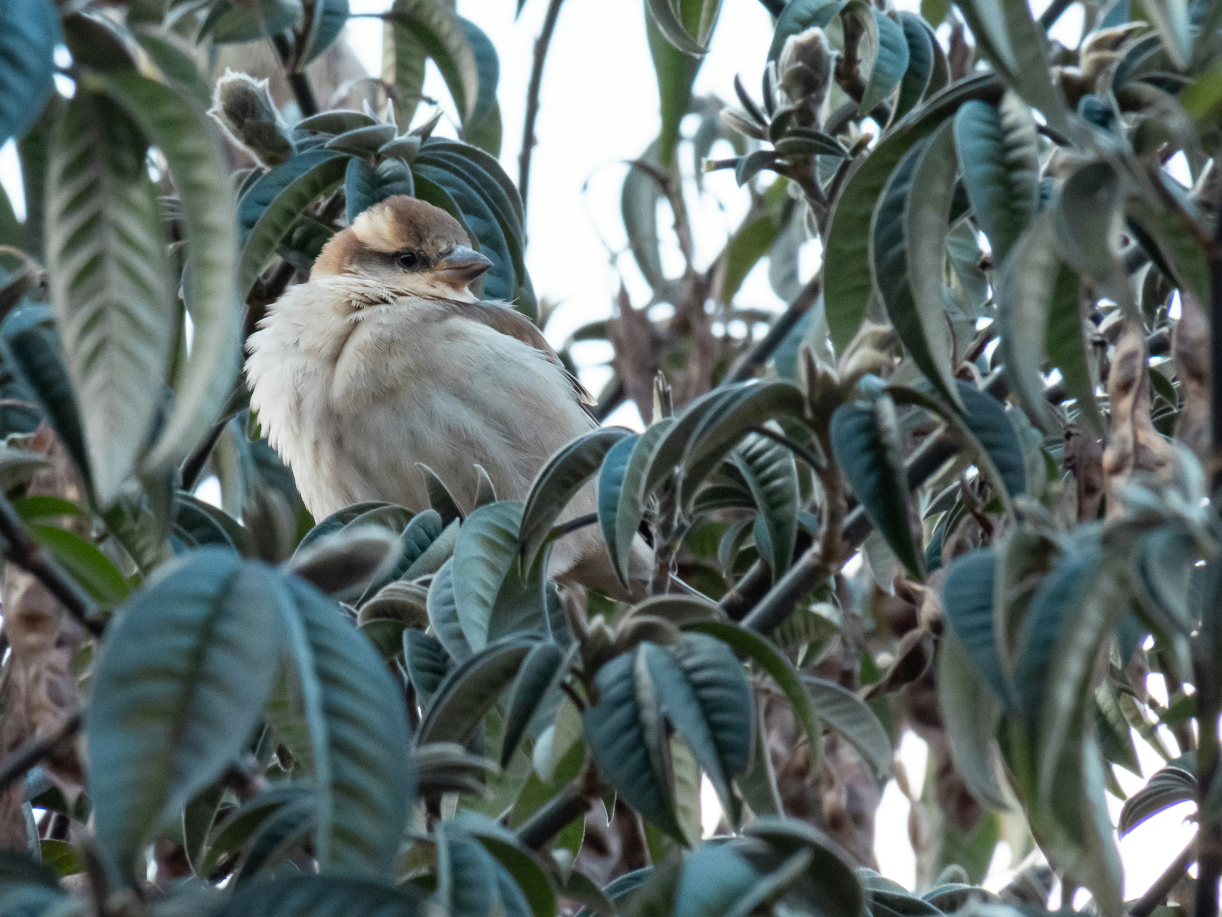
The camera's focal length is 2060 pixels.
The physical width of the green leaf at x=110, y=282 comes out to 22 millimetres.
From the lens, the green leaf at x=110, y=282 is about 386 millimetres away.
